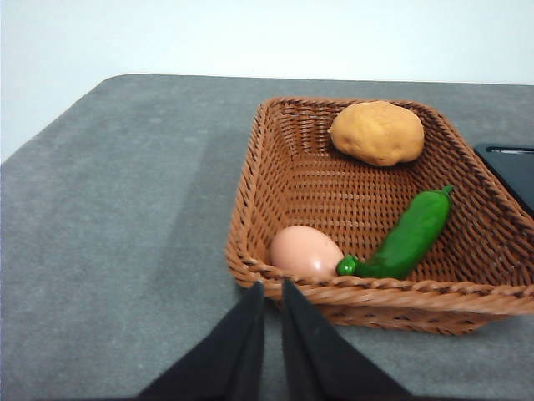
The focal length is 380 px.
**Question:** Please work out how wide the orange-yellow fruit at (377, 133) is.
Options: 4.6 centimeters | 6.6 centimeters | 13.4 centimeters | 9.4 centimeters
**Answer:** 6.6 centimeters

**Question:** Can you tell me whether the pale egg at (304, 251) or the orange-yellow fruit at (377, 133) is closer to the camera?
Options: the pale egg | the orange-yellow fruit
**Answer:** the pale egg

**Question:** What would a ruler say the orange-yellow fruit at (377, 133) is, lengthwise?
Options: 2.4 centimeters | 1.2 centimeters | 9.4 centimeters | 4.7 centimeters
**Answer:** 9.4 centimeters

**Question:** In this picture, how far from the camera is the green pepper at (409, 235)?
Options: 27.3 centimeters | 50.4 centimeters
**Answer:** 27.3 centimeters

